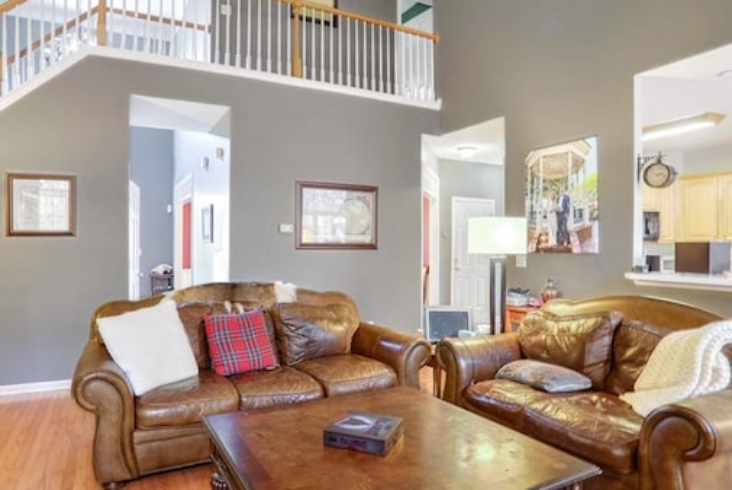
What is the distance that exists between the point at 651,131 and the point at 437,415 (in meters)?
4.83

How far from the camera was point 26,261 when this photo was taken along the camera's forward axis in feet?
12.1

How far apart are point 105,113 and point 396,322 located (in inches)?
145

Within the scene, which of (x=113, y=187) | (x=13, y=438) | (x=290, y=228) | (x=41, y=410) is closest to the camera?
(x=13, y=438)

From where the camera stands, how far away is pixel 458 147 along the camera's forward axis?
19.7ft

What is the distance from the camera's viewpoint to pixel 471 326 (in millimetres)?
3757

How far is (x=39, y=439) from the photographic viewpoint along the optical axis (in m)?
2.77

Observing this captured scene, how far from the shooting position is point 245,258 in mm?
4579

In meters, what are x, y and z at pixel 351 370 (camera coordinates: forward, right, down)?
(2.86, -0.10, 0.77)

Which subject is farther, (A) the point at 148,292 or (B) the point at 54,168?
(A) the point at 148,292

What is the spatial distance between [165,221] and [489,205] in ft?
18.9

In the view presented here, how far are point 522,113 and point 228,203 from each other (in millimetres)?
2993

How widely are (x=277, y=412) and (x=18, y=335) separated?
9.93 ft

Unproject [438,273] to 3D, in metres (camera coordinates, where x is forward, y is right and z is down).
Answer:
(6.79, 1.03, 0.41)

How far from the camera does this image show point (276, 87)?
469 centimetres

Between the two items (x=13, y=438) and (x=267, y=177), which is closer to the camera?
(x=13, y=438)

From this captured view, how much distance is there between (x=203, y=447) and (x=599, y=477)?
6.32 feet

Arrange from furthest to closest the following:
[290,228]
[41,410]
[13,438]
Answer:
[290,228], [41,410], [13,438]

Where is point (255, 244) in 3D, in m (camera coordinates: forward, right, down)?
(4.62, -1.13, -0.01)

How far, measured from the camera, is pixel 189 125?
5.00 metres

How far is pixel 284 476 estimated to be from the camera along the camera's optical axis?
1.46 metres

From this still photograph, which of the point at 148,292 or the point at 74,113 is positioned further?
the point at 148,292

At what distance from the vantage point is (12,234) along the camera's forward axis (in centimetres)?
363
